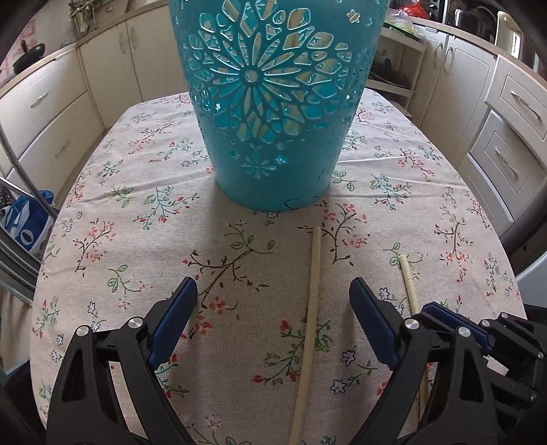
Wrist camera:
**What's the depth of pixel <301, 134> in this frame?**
About 9.9 centimeters.

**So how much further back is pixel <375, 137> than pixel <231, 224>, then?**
About 8.0 centimeters.

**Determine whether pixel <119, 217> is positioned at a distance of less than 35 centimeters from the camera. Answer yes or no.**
Yes.

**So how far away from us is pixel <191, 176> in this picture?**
About 17.8 centimeters.

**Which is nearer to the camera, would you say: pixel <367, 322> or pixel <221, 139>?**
Pixel <367, 322>.

